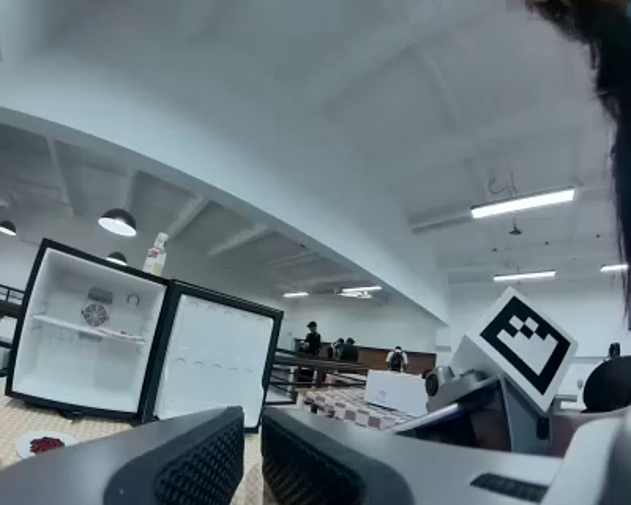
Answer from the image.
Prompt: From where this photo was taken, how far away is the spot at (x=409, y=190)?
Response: 146 in

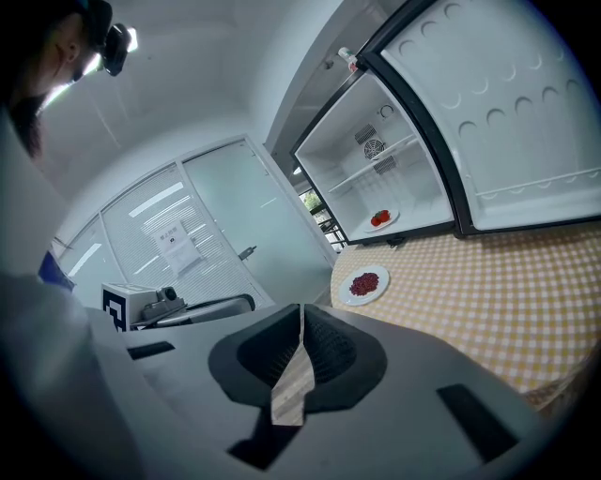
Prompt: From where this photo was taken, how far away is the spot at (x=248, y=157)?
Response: 67 in

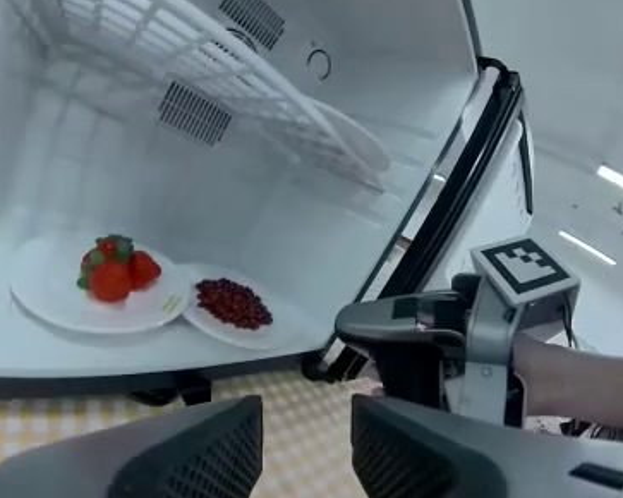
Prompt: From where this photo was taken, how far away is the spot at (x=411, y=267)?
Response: 12 in

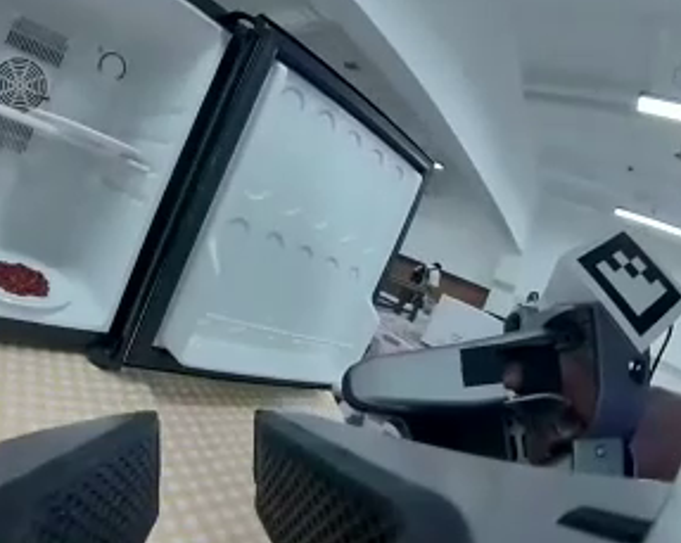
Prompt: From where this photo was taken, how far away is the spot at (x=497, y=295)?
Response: 239 in

